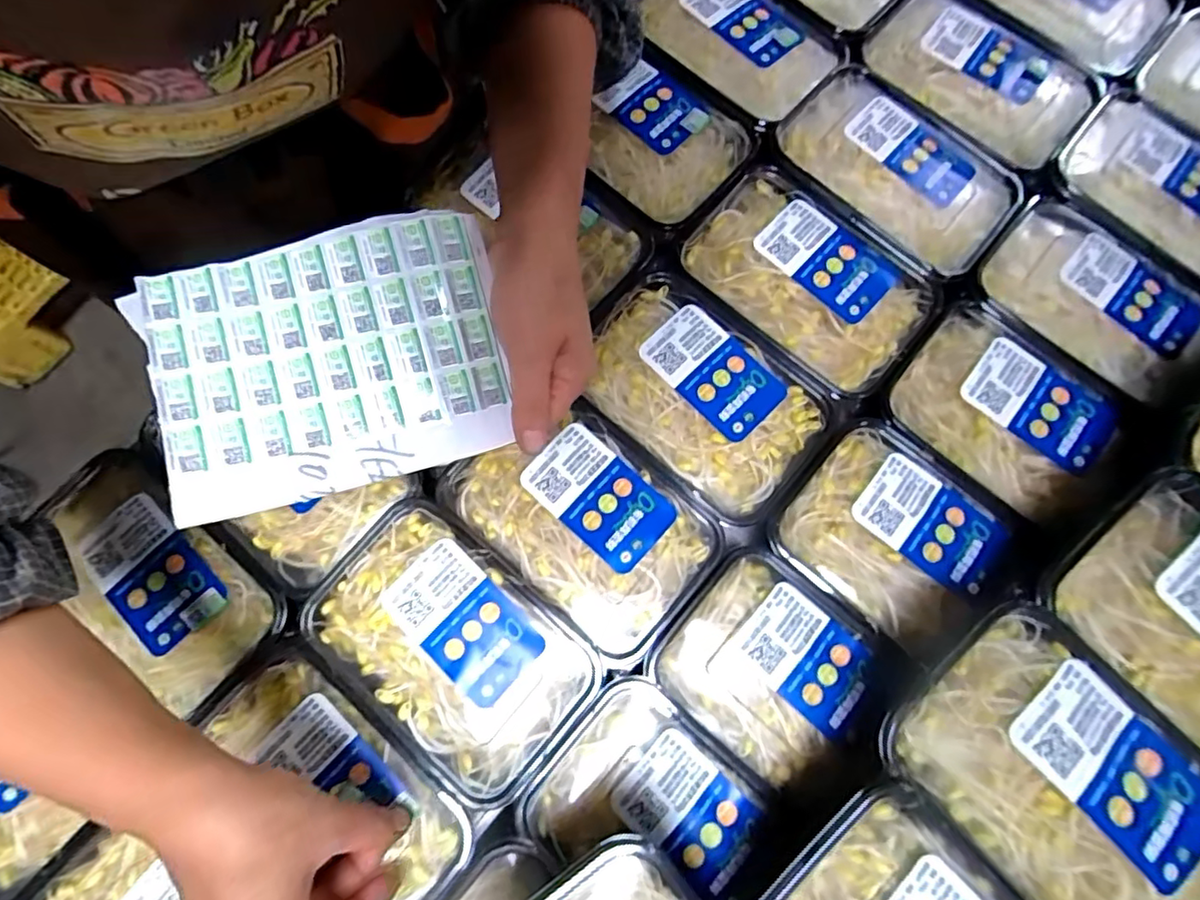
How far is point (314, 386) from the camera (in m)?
0.318
